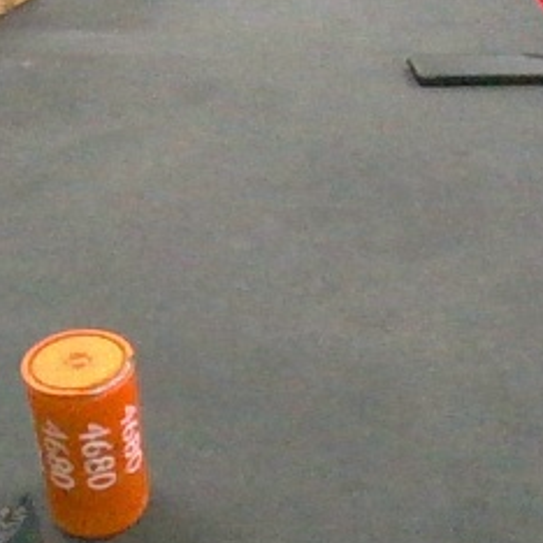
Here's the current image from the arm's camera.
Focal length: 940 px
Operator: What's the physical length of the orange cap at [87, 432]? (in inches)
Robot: 3.6 inches.
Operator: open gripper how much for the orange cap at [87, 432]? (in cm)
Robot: 4.3 centimeters.
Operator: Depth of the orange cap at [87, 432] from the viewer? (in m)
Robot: 0.370 meters.
